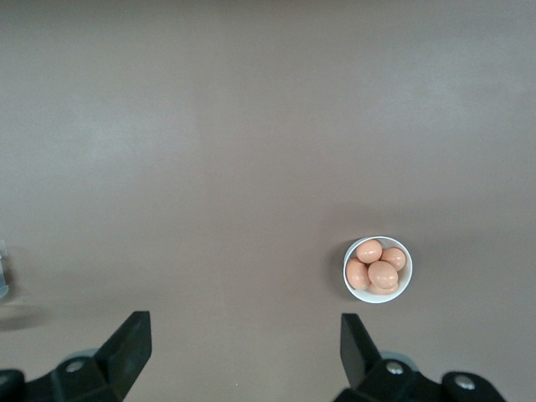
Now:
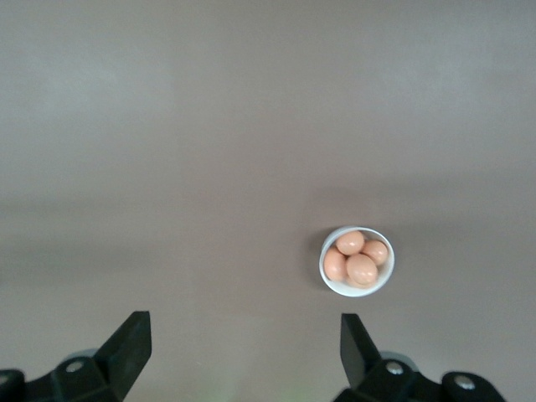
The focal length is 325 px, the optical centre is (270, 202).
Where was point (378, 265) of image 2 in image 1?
[399, 270]
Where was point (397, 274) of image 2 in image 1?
[417, 279]
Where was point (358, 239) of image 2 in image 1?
[376, 247]
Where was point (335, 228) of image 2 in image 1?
[354, 240]
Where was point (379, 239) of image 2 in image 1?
[396, 247]
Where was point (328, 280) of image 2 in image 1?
[352, 289]
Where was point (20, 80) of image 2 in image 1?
[69, 136]
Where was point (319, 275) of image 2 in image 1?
[344, 285]
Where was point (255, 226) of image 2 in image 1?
[280, 245]
